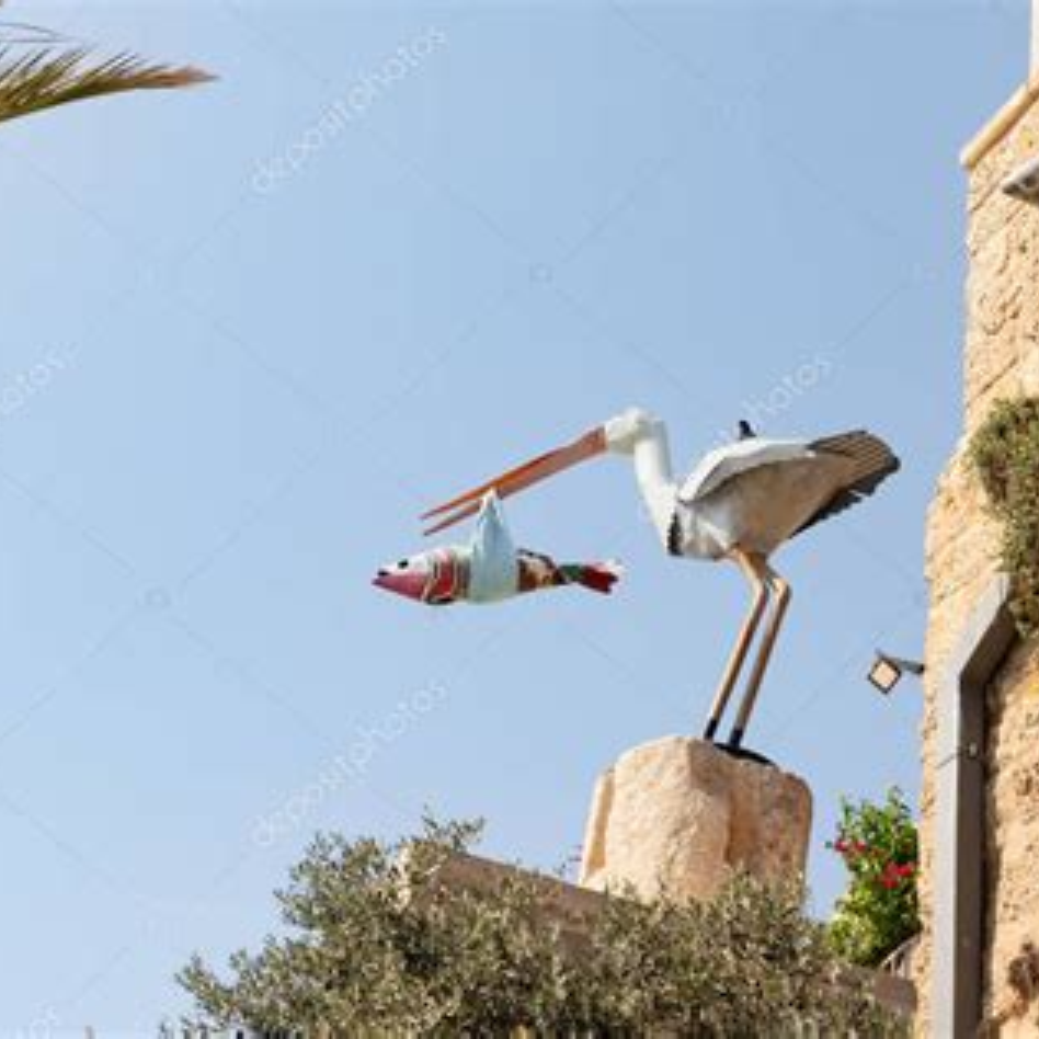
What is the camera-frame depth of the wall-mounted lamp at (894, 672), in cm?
1114.8
